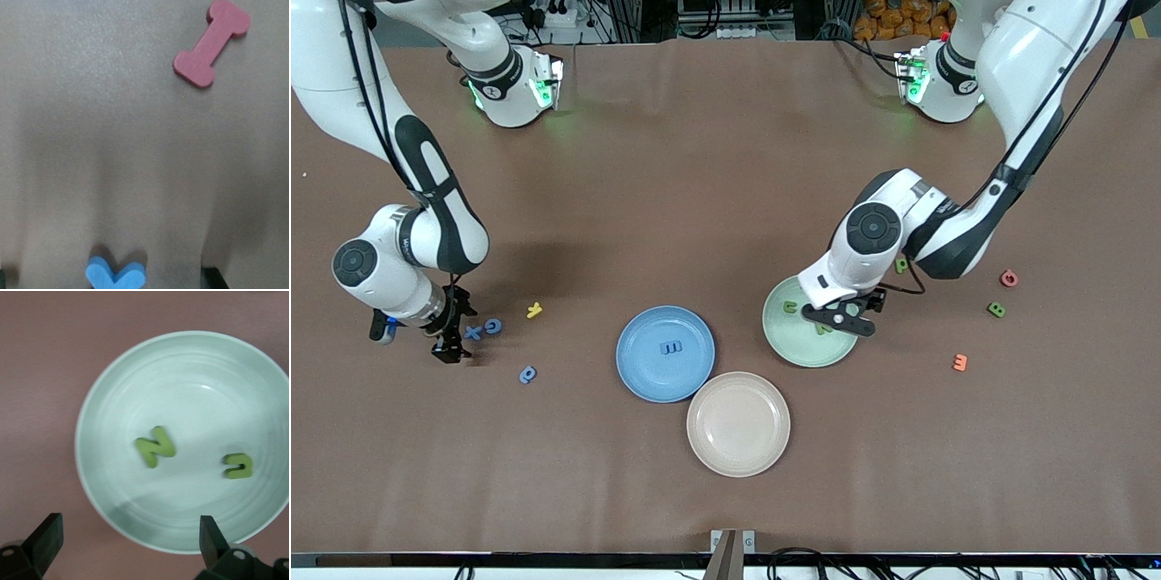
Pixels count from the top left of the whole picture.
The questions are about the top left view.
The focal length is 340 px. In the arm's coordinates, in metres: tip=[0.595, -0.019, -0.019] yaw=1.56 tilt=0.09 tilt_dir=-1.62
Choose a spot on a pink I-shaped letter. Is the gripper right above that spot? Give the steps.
Pink I-shaped letter: pixel (211, 41)
Where the gripper would land: (103, 274)
Offset right in the picture ≈ 0.047 m
Offset up in the picture ≈ 0.104 m
Picture right, in the arm's axes = (cos(yaw), sin(yaw)) = (cos(1.56), sin(1.56)) = (0.011, 1.000)
Picture up, in the arm's axes = (-sin(yaw), cos(yaw)) = (-1.000, 0.011)
Move = offset right × picture right + offset up × picture up = 0.047 × (0.011, 1.000) + 0.104 × (-1.000, 0.011) = (-0.103, 0.048) m
Target = tip + move = (0.595, -0.019) + (-0.103, 0.048) = (0.492, 0.029) m
Distance to move = √((-0.103)² + 0.048²) = 0.114 m
Lined up (within 0.02 m)? 0.114 ≥ 0.02, so no
